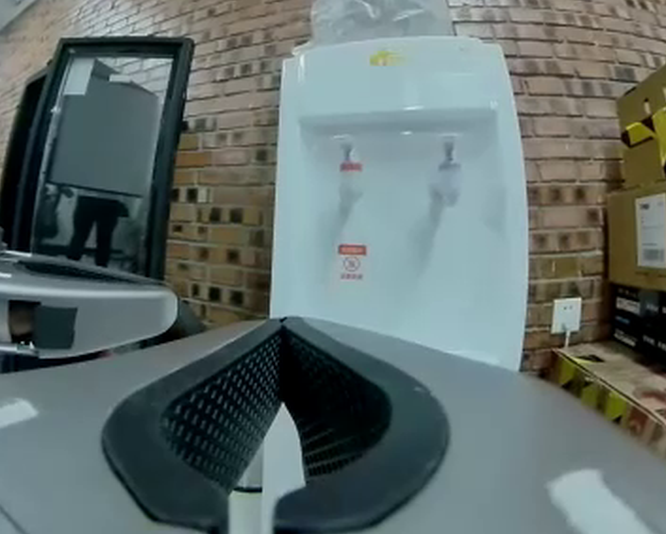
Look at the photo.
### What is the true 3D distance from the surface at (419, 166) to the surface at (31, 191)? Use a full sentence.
The Euclidean distance from the surface at (419, 166) to the surface at (31, 191) measures 0.784 meters.

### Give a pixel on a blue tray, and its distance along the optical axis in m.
This image doesn't seem to have a blue tray in it.

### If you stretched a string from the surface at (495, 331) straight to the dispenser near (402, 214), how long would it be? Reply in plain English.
Straight-line distance, the surface at (495, 331) to the dispenser near (402, 214): 0.176 meters.

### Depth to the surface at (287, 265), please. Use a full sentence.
Along the camera's viewing axis, the surface at (287, 265) is 0.342 meters out.

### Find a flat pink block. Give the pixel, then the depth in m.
This photo doesn't show any flat pink block.

